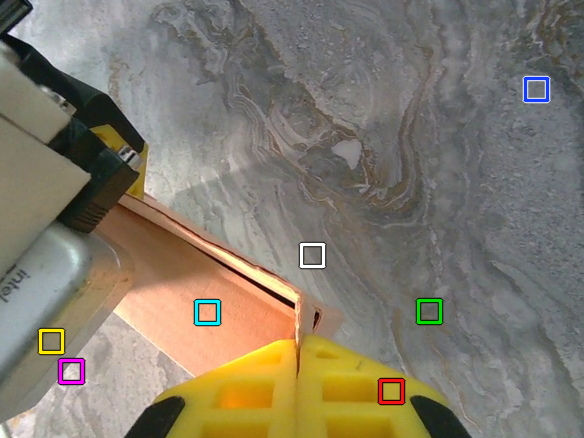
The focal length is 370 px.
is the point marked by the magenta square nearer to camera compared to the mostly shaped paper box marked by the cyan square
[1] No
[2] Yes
[1] No
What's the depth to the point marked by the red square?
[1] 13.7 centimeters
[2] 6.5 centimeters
[2] 6.5 centimeters
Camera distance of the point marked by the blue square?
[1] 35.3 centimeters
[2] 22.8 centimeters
[2] 22.8 centimeters
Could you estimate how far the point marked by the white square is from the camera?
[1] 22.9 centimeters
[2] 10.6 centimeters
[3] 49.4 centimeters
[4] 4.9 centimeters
[1] 22.9 centimeters
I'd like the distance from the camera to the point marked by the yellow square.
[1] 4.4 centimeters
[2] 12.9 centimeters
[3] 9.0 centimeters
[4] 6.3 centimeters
[4] 6.3 centimeters
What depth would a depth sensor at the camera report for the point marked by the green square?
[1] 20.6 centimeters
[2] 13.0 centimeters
[1] 20.6 centimeters
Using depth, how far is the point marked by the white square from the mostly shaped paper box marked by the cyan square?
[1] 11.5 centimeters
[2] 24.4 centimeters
[1] 11.5 centimeters
